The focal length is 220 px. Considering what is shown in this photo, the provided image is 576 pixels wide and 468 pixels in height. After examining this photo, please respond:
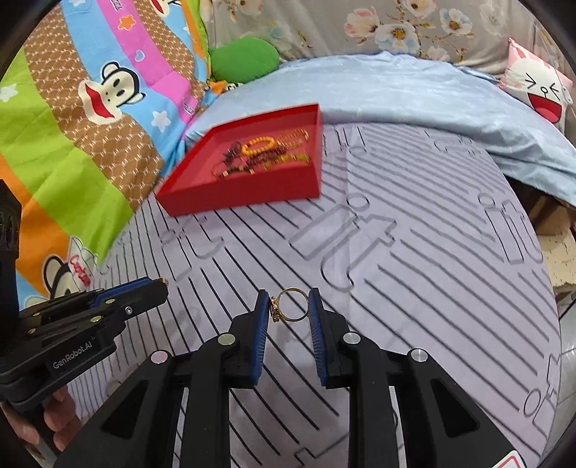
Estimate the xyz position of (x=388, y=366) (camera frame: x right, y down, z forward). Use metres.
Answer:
(0.035, 0.044, 0.065)

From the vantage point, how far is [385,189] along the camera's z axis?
244 millimetres

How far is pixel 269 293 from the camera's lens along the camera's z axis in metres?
0.201

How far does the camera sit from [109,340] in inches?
2.97

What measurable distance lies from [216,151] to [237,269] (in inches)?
12.88

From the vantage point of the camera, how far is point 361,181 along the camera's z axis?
263 mm

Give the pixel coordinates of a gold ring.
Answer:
[293, 304]

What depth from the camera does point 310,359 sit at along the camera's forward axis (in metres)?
0.155

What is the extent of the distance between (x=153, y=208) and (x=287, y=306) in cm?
32.9

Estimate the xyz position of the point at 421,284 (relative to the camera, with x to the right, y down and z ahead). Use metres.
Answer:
(0.114, 0.036, 0.165)

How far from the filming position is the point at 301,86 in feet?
1.735

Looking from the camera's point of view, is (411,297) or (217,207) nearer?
(411,297)

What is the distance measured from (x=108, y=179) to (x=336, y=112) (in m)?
0.489

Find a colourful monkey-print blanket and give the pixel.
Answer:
(72, 126)

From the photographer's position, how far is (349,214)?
0.234 m

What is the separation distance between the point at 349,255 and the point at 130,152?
0.488 m

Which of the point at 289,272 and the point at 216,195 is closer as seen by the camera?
the point at 289,272

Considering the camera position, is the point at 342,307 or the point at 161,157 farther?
the point at 161,157

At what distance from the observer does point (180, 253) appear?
26.4 cm
